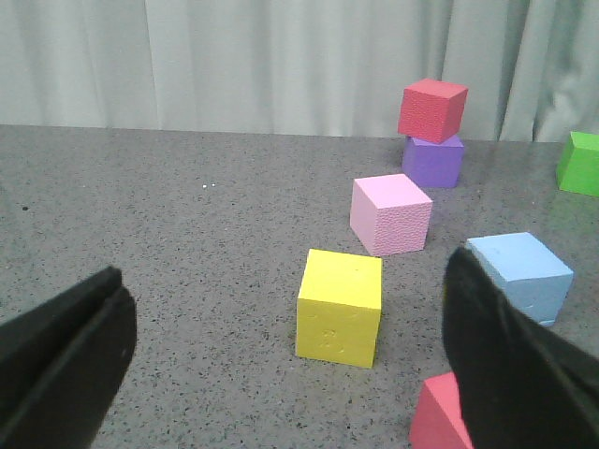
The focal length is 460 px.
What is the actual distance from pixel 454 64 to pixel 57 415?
703mm

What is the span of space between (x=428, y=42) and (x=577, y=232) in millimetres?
333

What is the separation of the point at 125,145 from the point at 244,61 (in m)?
0.217

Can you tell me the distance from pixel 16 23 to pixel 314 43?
1.416ft

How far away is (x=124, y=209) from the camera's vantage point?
53.6cm

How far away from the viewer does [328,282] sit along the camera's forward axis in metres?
0.344

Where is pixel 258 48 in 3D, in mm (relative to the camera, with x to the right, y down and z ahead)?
(-61, -230, 681)

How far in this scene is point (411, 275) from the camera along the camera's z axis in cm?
44.9

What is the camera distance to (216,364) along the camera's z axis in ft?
1.154

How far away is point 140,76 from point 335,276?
508 millimetres

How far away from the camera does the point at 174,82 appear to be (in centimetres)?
70.5

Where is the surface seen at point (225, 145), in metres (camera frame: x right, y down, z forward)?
(-0.114, -0.089, 0.698)

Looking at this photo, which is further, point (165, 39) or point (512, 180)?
point (165, 39)

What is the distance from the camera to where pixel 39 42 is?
2.232ft

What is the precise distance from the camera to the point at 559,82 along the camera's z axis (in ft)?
2.342

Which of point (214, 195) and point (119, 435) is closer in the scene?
point (119, 435)

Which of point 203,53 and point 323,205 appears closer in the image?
point 323,205

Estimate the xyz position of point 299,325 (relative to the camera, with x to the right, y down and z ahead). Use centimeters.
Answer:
(0.0, 9.0, 34.2)

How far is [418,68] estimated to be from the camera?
0.693 meters

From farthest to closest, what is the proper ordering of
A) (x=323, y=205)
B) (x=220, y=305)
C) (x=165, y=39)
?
1. (x=165, y=39)
2. (x=323, y=205)
3. (x=220, y=305)

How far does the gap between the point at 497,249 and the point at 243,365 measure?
23.0 cm

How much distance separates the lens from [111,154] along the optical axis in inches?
25.89

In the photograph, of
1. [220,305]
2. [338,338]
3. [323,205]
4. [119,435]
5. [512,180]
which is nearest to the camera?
[119,435]
